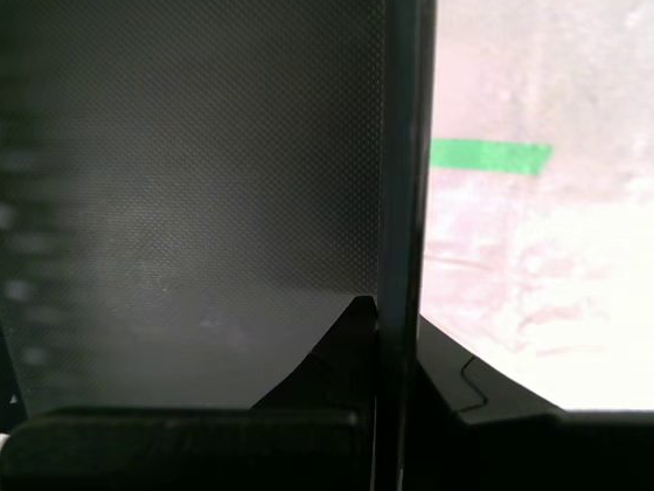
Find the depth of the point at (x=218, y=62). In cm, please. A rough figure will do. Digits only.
13
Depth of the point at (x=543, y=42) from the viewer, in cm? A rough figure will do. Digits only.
27
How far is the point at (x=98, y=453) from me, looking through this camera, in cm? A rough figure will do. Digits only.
4
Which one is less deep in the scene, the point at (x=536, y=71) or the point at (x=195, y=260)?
point at (x=195, y=260)
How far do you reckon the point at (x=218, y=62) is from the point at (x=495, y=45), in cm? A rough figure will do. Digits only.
22
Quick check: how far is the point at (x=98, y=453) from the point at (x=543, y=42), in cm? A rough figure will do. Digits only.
31
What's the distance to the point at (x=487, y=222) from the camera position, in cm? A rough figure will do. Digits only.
30
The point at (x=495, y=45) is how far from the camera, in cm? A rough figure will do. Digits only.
28
